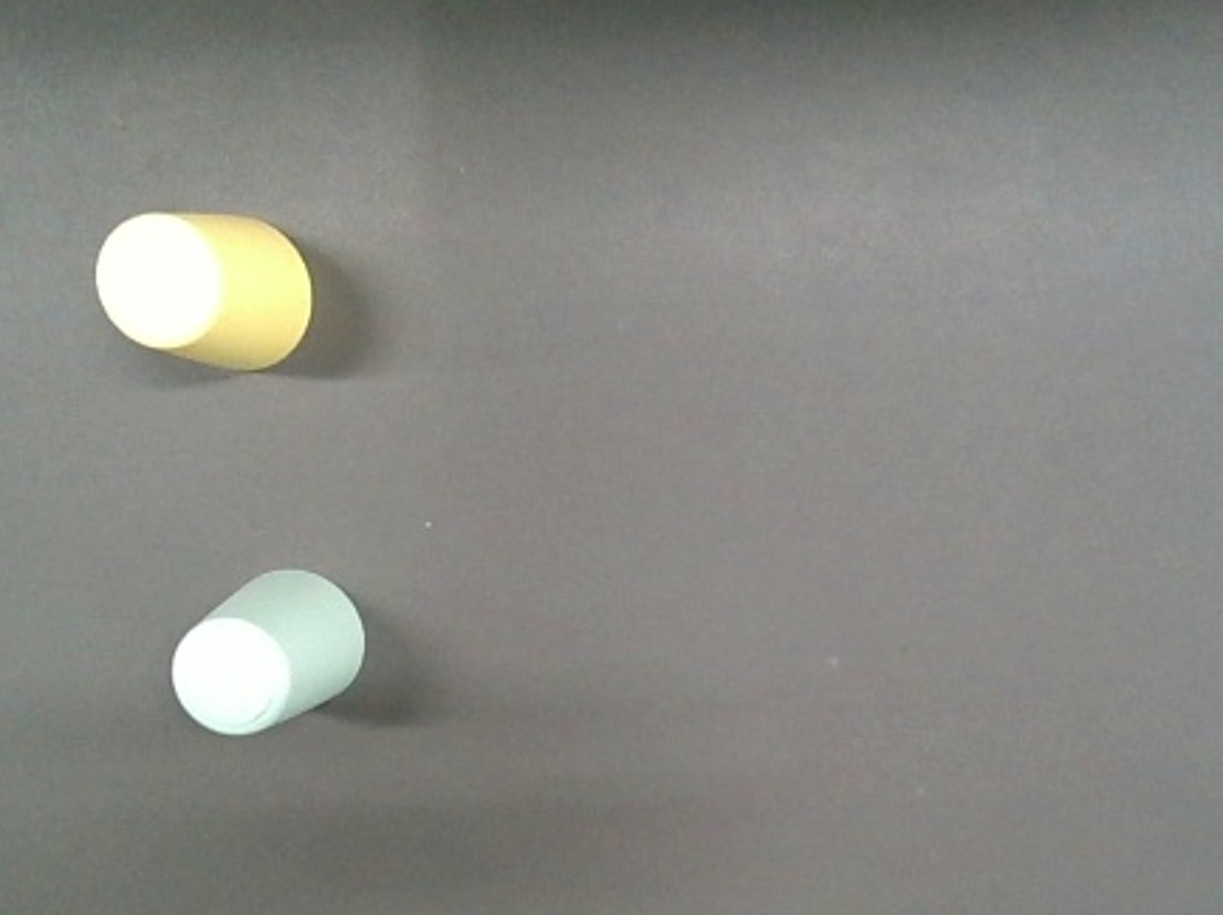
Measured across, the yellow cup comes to 6.4 cm.
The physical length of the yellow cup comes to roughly 10.2 cm.
